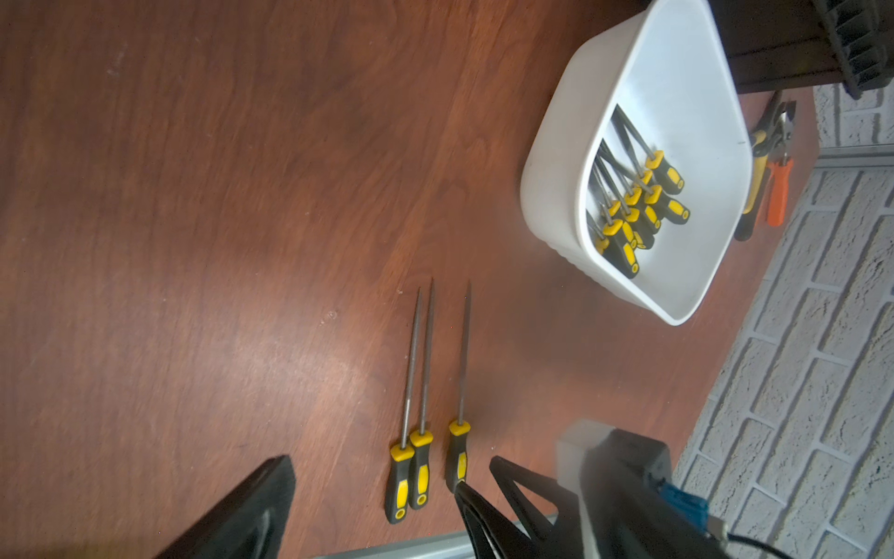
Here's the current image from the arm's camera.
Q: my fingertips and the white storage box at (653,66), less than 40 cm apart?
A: yes
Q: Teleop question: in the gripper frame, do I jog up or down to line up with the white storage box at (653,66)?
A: up
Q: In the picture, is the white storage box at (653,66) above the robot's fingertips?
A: yes
